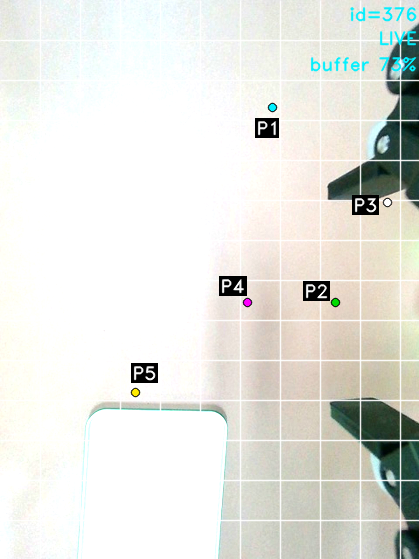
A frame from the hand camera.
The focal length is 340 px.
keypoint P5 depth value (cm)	64.2
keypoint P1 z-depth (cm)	65.2
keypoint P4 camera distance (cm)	66.2
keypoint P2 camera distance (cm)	68.4
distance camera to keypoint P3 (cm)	68.9
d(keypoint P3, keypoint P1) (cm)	30.0
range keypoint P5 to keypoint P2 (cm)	43.3
